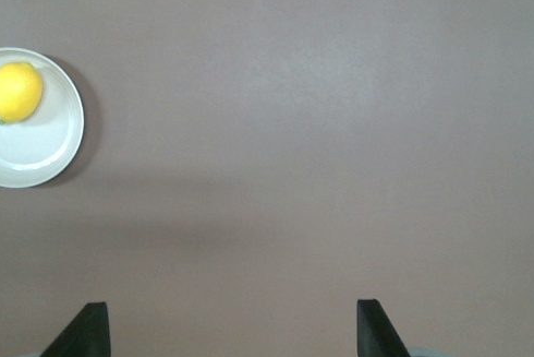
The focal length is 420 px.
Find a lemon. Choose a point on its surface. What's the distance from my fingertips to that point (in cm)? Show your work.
Where the fingertips would meet: pixel (234, 306), depth ≈ 16.4 cm
Lemon: pixel (15, 91), depth ≈ 55.4 cm
Ahead = object depth - fingertip depth = 55.4 - 16.4 = 39.0 cm
Right of the fingertips ≈ -31.5 cm
Down from the fingertips ≈ -14.1 cm
Total distance = sqrt(ahead^2 + right^2 + down^2) = sqrt(39.0^2 + (-31.5)^2 + (-14.1)^2) = 52.1 cm
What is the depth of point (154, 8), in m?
0.61
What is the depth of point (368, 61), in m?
0.62
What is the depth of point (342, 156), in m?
0.63
